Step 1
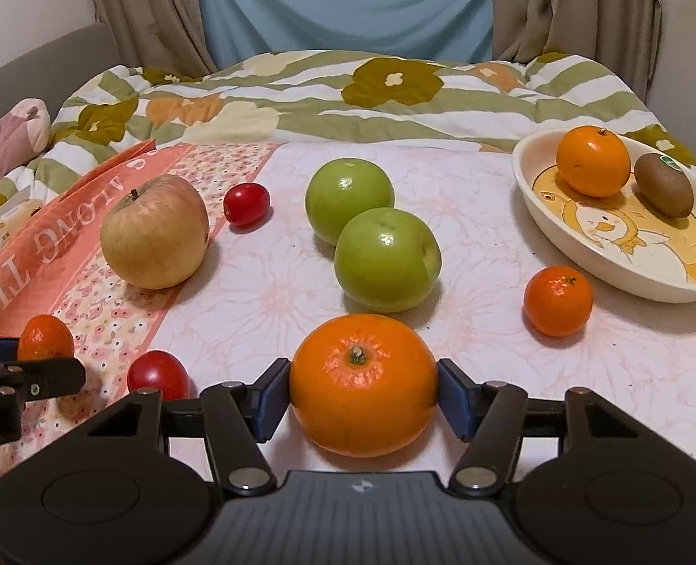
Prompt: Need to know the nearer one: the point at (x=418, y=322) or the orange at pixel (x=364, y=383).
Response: Pretty sure it's the orange at pixel (x=364, y=383).

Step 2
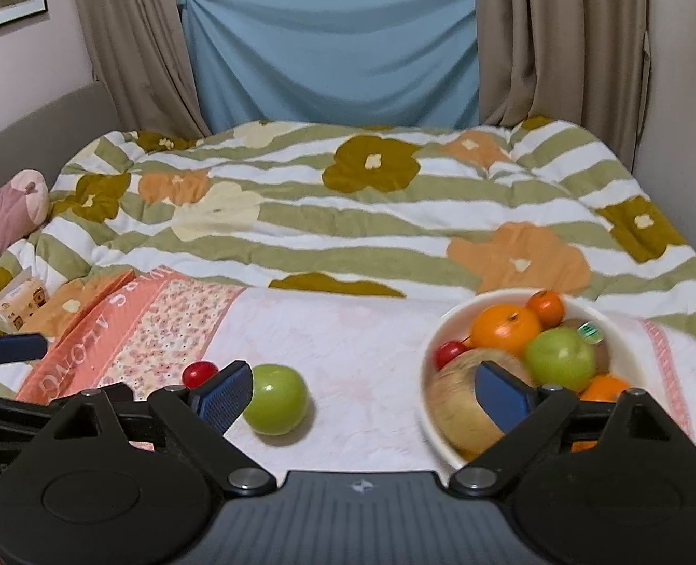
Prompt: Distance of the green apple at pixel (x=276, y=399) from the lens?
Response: It's roughly 10.6 inches from the lens.

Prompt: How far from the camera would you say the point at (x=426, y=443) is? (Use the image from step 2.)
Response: The camera is 10.7 inches from the point at (x=426, y=443).

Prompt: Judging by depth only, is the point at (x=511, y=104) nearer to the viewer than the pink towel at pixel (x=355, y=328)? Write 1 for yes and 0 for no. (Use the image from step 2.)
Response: 0

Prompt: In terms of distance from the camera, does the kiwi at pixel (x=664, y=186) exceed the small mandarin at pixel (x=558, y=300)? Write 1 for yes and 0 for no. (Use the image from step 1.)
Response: 1

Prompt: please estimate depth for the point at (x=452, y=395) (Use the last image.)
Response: The camera is 9.1 inches from the point at (x=452, y=395).

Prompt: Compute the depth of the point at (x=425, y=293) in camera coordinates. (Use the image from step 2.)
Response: It's roughly 25.7 inches from the lens.

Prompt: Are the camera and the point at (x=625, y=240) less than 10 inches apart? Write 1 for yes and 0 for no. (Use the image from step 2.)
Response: 0

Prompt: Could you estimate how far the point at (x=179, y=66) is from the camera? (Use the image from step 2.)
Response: Depth: 50.1 inches.

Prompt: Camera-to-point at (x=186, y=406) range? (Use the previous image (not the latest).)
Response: I'd estimate 3.6 inches.

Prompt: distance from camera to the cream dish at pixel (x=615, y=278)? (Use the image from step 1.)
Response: The cream dish at pixel (x=615, y=278) sits about 7.0 inches away.

